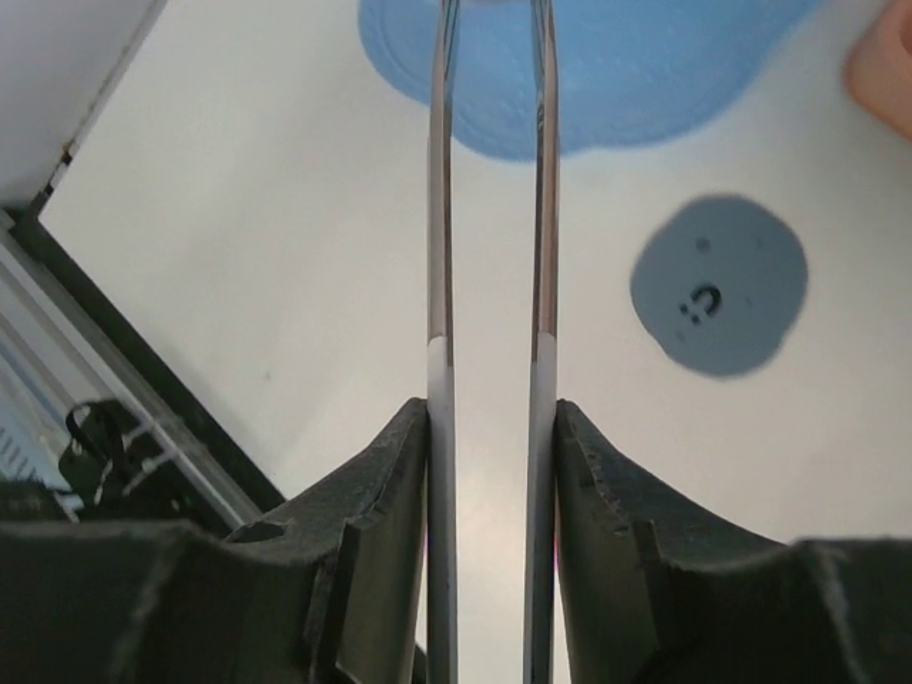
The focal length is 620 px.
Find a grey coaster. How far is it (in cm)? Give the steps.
Location: (720, 270)
Opposite edges: (661, 348), (784, 225)
Span in the image = √((784 − 661)² + (348 − 225)²) = 174 px
Physical span ≈ 8.4 cm
Distance = focal length × physical span / span in the image = 620 × 8.4 / 174 = 29.9 cm
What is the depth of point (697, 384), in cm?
31.3
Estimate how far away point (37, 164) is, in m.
0.494
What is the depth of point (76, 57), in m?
0.466
